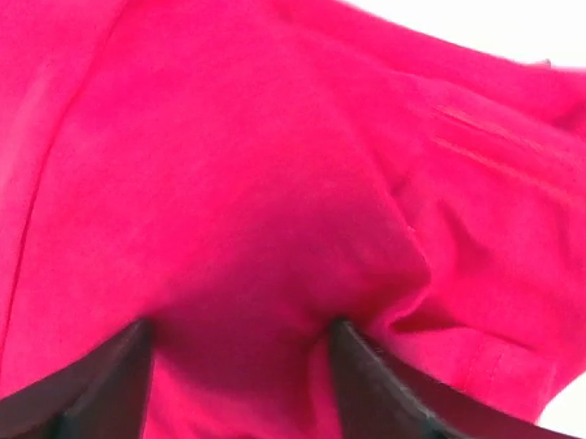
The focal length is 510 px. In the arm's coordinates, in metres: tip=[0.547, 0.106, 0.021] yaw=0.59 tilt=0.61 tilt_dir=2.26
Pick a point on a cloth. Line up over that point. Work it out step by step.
Cloth: pixel (76, 143)
Where the gripper would land: (239, 330)
Error right in the picture: about -0.046 m
Error up in the picture: about 0.052 m
Picture right, in the arm's axes = (cos(yaw), sin(yaw)) = (cos(0.59), sin(0.59)) = (0.831, 0.556)
Picture up, in the arm's axes = (-sin(yaw), cos(yaw)) = (-0.556, 0.831)
Move = error right * picture right + error up * picture up = -0.046 * (0.831, 0.556) + 0.052 * (-0.556, 0.831) = (-0.067, 0.018) m
Target = tip + move = (0.547, 0.106) + (-0.067, 0.018) = (0.480, 0.124) m
Distance to move = sqrt((-0.067)^2 + 0.018^2) = 0.069 m
Lined up before moving (within 0.02 m)? 0.069 >= 0.02, so no
